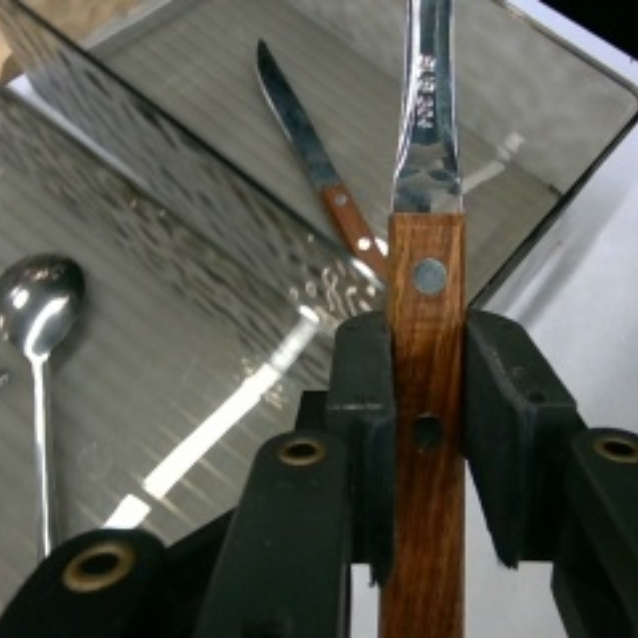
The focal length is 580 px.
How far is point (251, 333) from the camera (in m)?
0.252
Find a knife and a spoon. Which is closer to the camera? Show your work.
Knife: at (421, 591), depth ≈ 9.3 cm
Spoon: at (38, 288), depth ≈ 24.7 cm
Depths: 9.3 < 24.7
Answer: knife
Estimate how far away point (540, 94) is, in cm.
28.3
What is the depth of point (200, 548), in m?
0.065
